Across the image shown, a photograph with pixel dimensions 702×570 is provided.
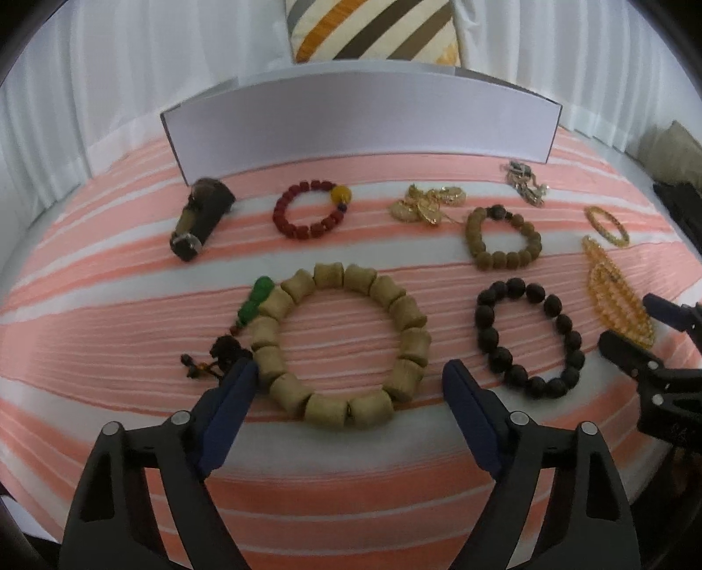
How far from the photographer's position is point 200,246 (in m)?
0.170

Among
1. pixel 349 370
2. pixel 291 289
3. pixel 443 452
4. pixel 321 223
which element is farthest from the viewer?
pixel 321 223

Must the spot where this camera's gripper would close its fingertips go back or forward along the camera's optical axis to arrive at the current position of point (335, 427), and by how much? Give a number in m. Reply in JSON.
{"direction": "back", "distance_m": 0.033}

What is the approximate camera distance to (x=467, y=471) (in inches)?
3.37

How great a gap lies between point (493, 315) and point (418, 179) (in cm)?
15.6

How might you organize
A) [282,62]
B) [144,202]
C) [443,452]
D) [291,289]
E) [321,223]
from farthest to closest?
[282,62] → [144,202] → [321,223] → [291,289] → [443,452]

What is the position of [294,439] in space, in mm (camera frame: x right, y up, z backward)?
(-23, -63, -100)

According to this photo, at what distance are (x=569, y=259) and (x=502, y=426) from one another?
17.3 cm

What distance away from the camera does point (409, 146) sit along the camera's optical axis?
267 millimetres

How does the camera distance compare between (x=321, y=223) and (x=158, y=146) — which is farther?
(x=158, y=146)

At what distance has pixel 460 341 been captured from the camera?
127 mm

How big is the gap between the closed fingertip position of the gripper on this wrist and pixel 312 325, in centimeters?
2.6

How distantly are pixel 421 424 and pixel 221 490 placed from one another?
0.092 m

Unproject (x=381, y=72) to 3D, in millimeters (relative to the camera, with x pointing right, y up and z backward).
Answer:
(31, 209, -196)

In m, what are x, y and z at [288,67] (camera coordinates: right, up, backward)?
(-0.116, 0.427, -0.380)

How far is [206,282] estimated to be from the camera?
0.529 ft

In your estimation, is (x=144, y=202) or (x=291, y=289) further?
(x=144, y=202)

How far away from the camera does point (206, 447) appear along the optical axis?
0.062m

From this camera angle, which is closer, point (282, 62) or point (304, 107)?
point (304, 107)

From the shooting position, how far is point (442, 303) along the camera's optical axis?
14.3 cm

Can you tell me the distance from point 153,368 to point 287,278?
99mm

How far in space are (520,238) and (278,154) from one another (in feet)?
0.805

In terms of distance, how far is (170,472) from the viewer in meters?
0.046

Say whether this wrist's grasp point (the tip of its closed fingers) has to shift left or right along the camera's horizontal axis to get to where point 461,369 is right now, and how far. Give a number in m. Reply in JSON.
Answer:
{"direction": "right", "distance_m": 0.046}

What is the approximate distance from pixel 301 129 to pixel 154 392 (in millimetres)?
258

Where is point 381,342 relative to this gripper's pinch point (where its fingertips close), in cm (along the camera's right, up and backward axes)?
(1.6, 0.9, 0.1)

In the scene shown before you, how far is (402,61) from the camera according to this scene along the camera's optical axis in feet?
1.286
